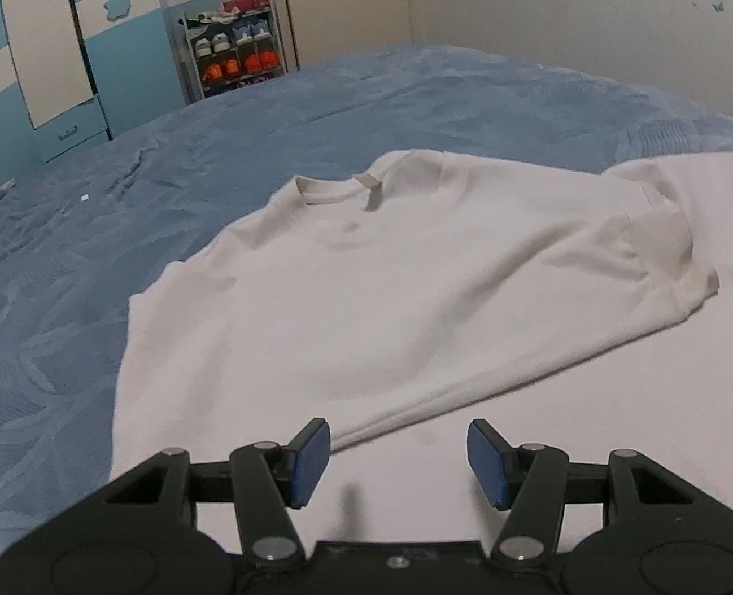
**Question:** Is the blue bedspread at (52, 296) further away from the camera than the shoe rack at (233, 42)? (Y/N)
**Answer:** N

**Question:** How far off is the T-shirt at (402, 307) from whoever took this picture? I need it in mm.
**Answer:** 263

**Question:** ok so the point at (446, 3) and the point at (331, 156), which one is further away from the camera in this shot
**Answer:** point at (446, 3)

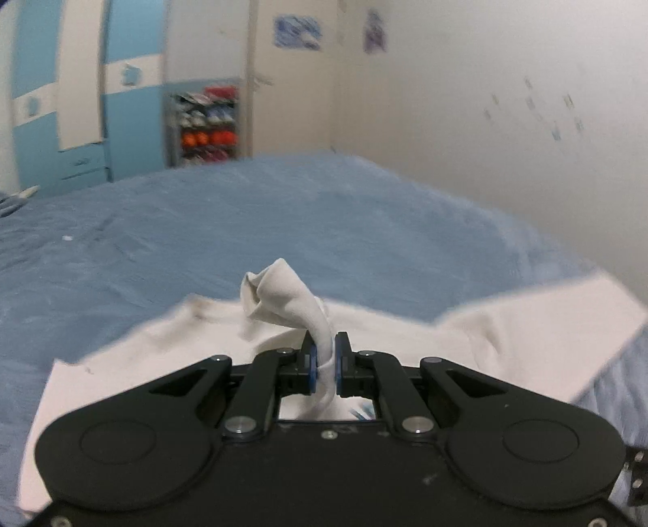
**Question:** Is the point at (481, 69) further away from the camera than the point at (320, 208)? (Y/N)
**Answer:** Y

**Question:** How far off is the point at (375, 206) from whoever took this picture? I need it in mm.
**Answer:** 609

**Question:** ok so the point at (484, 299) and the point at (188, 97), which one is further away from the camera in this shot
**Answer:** point at (188, 97)

